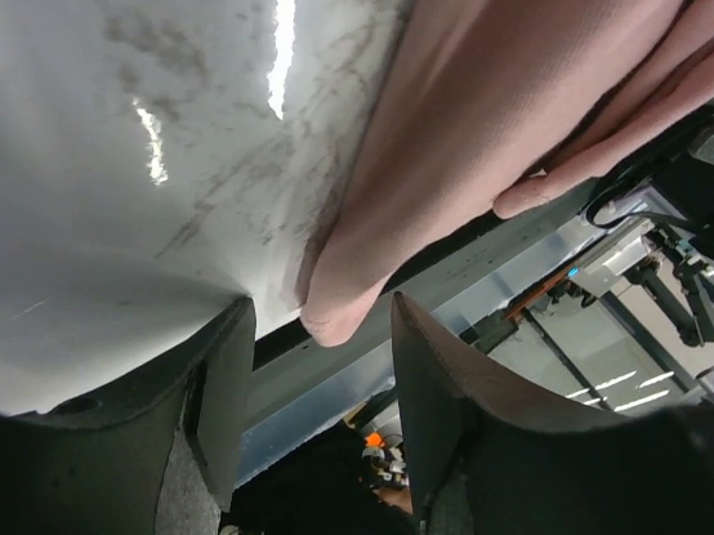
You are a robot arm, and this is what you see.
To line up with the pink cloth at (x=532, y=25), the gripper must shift right.
